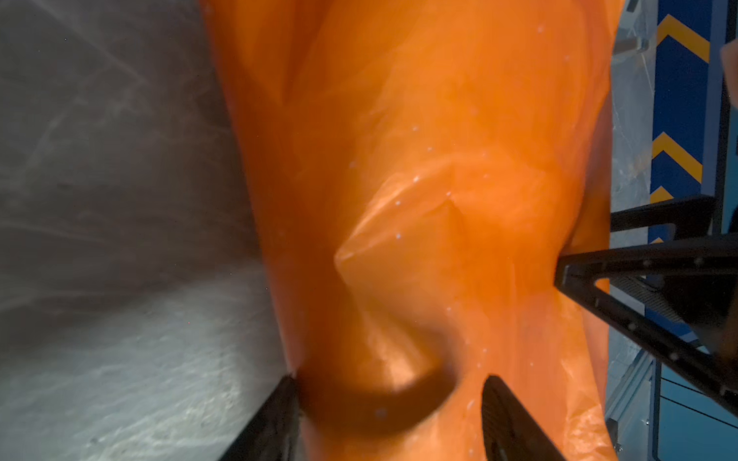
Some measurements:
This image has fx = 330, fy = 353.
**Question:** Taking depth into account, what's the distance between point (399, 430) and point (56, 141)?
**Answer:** approx. 4.9 inches

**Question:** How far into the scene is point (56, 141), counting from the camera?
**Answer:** approx. 4.0 inches

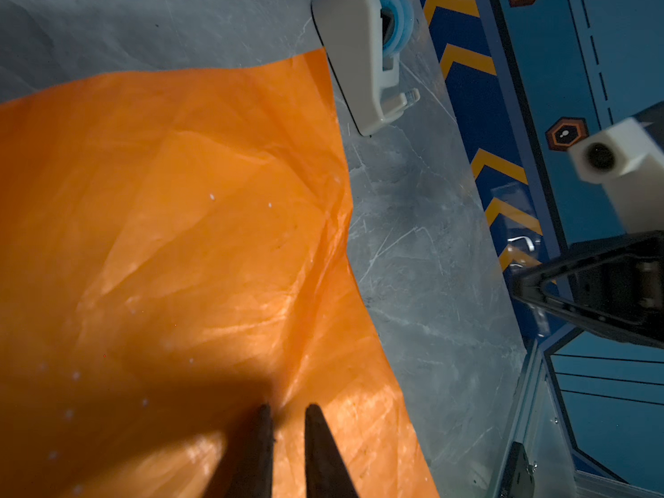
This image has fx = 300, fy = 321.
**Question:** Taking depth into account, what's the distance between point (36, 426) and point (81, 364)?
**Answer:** approx. 0.5 inches

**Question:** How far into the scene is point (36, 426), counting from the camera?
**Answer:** approx. 2.3 inches

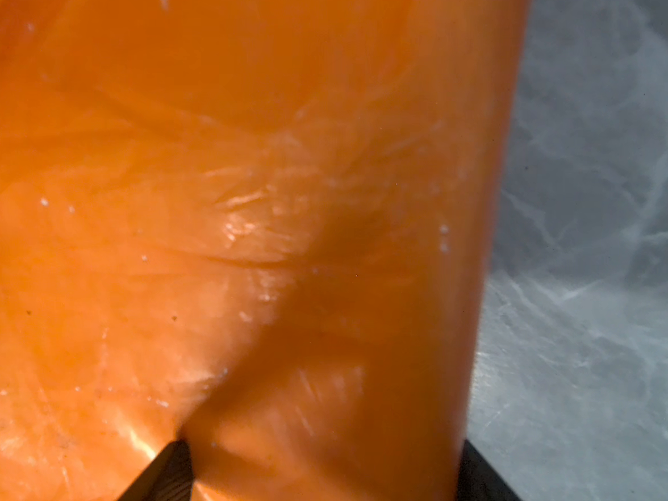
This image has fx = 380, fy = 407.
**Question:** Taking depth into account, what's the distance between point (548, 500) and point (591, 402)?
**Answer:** approx. 1.7 inches

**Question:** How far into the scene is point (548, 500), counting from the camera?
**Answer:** approx. 5.9 inches

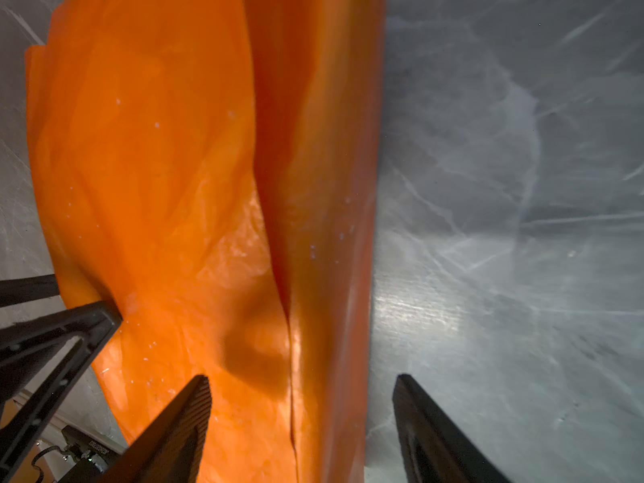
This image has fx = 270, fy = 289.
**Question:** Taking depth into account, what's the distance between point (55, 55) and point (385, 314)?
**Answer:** approx. 7.3 inches

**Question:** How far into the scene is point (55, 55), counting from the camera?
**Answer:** approx. 3.7 inches

